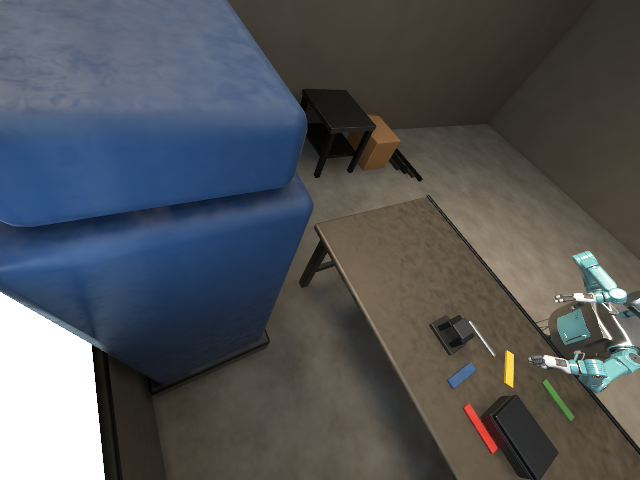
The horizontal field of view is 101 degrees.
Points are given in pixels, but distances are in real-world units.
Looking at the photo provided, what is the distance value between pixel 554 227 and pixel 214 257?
17.043 feet

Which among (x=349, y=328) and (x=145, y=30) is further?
(x=349, y=328)

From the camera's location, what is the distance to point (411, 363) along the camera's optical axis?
1.341 metres

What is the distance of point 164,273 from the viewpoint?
62.4cm

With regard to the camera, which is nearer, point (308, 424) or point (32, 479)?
point (32, 479)

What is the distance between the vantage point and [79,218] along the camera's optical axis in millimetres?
465

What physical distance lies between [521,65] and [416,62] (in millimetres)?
2547

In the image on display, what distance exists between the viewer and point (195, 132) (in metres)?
0.432

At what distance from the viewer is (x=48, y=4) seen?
0.466 metres

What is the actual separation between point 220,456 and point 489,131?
6.709 meters

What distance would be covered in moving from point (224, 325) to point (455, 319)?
3.868 ft

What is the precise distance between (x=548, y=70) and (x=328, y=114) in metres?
4.711

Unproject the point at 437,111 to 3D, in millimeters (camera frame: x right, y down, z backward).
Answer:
(2017, -2205, -4502)

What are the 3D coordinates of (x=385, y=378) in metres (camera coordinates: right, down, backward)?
(0.518, 1.096, -2.076)

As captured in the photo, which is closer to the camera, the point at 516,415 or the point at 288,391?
the point at 516,415

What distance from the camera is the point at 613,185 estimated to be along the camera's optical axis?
14.130 ft

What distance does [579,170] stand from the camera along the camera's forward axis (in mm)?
4610

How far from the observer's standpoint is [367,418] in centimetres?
188.4

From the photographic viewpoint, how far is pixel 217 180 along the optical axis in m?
0.529

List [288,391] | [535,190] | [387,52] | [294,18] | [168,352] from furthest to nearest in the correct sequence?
[535,190]
[387,52]
[294,18]
[288,391]
[168,352]

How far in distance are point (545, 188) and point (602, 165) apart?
0.790m

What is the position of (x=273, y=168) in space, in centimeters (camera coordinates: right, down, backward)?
(-10.2, -15.6, -57.3)

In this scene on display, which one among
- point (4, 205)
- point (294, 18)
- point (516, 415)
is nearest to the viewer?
point (4, 205)
